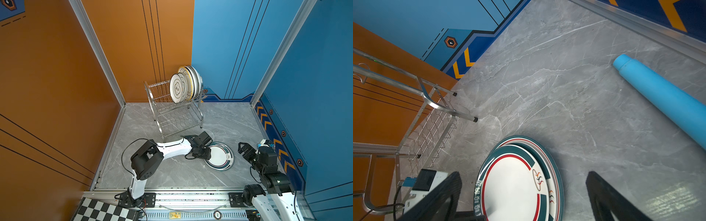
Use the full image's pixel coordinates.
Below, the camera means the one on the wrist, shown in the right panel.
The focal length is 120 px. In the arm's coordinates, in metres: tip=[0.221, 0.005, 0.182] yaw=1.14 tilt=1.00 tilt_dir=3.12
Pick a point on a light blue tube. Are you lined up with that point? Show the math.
Light blue tube: at (658, 99)
Spot straight below the gripper: (573, 169)
Offset right in the image ≈ 0.138 m
Offset up in the image ≈ 0.087 m
Image right, in the arm's axes = (cos(yaw), sin(yaw)) = (cos(1.14), sin(1.14)) = (0.418, 0.909)
Image up, in the arm's axes = (-sin(yaw), cos(yaw)) = (-0.909, 0.418)
Move = offset right × image right + offset up × image up = 0.138 × (0.418, 0.909) + 0.087 × (-0.909, 0.418) = (-0.021, 0.162) m
Target = tip + move = (0.221, 0.005) + (-0.021, 0.162) = (0.200, 0.167) m
Length of the move = √((-0.021)² + 0.162²) = 0.163 m
Lined up (within 0.02 m)? 0.163 ≥ 0.02, so no
